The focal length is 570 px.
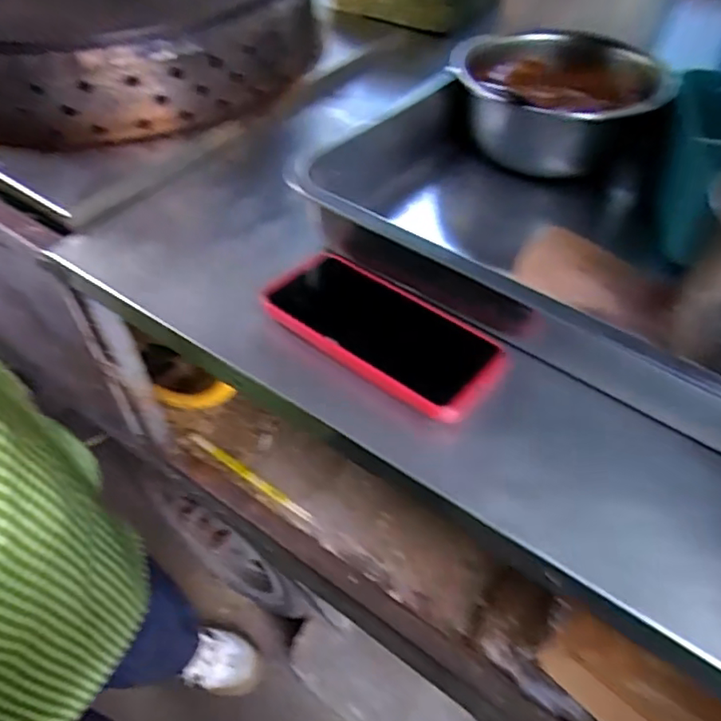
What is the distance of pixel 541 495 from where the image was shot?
0.319m

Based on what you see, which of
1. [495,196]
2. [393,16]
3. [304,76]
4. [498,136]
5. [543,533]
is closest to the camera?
[543,533]

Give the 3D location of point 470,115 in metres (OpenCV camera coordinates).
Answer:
(0.092, -0.205, 0.478)

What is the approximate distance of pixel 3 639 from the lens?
0.439 meters

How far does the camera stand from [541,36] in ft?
1.776

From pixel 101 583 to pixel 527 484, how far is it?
42.7 cm

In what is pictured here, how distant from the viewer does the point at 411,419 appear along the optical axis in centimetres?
36.2

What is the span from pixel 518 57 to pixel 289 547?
0.532 meters

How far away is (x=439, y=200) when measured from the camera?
538 mm

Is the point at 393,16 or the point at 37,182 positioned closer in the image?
the point at 37,182

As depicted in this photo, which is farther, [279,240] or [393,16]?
[393,16]

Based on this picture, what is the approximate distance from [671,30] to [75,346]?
721 millimetres

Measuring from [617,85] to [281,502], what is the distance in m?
0.534

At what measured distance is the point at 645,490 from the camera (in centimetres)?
32.3

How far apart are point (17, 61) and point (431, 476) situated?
0.477 m

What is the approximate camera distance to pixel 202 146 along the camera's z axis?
1.801 ft

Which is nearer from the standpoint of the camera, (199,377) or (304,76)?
(304,76)

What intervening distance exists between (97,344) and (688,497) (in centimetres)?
48.2

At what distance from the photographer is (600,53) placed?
515 mm

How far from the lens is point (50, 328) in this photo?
1.912 feet

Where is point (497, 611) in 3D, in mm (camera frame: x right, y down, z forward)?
(138, 253, 576)

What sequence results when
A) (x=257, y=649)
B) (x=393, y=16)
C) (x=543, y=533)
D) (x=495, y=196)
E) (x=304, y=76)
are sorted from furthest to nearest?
1. (x=257, y=649)
2. (x=393, y=16)
3. (x=304, y=76)
4. (x=495, y=196)
5. (x=543, y=533)

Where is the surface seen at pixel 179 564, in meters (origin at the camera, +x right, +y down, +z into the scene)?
(-0.342, 0.386, 1.085)
